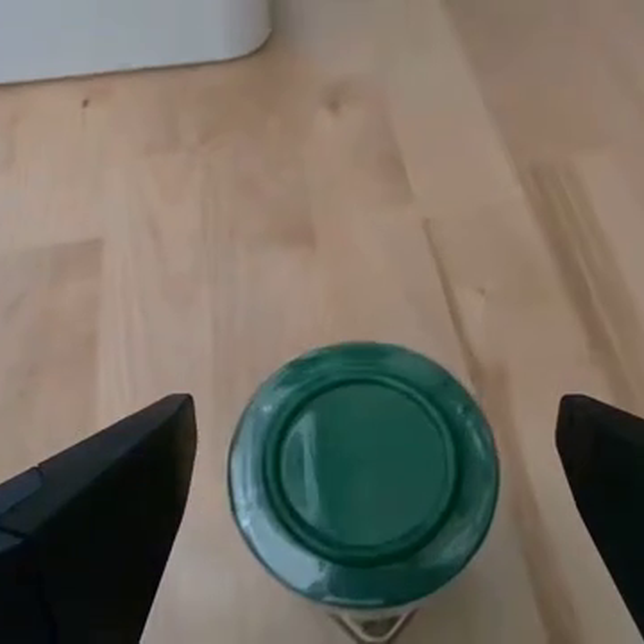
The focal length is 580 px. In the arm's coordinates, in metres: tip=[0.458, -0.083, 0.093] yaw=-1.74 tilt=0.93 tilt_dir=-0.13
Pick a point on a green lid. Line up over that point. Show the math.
Green lid: at (364, 467)
Spot straight below the gripper: (376, 429)
Gap right in the picture: about -0.002 m
Gap up in the picture: about -0.012 m
Picture right, in the arm's axes = (cos(yaw), sin(yaw)) = (cos(-1.74), sin(-1.74)) = (-0.168, -0.986)
Picture up, in the arm's axes = (-sin(yaw), cos(yaw)) = (0.986, -0.168)
Move = gap right * picture right + gap up * picture up = -0.002 * (-0.168, -0.986) + (-0.012) * (0.986, -0.168) = (-0.011, 0.004) m
New position = tip + move = (0.458, -0.083) + (-0.011, 0.004) = (0.447, -0.079) m
Distance to move = sqrt((-0.011)^2 + 0.004^2) = 0.012 m
Lined up before moving (within 0.02 m)? 0.012 < 0.02, so yes
